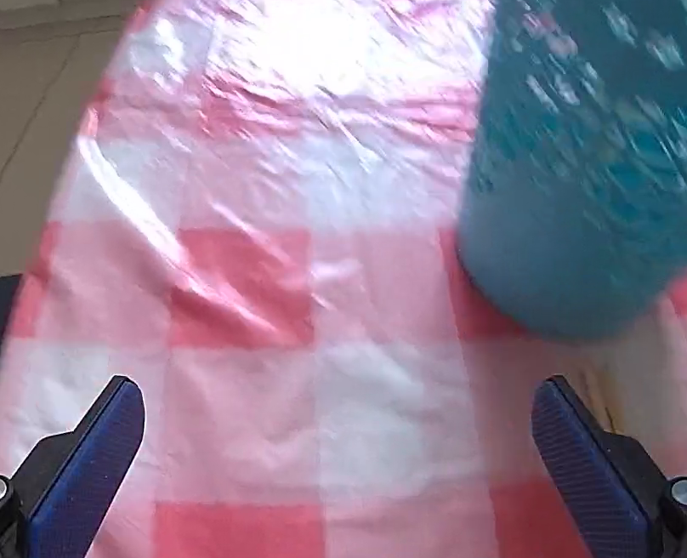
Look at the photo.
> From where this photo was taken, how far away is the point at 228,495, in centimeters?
15.6 cm
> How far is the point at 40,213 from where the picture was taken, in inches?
29.3 in
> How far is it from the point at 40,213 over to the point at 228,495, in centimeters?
76.4 cm
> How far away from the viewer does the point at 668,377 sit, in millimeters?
189 mm
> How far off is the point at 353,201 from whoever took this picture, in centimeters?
23.1 cm
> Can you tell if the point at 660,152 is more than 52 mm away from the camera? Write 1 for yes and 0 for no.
1
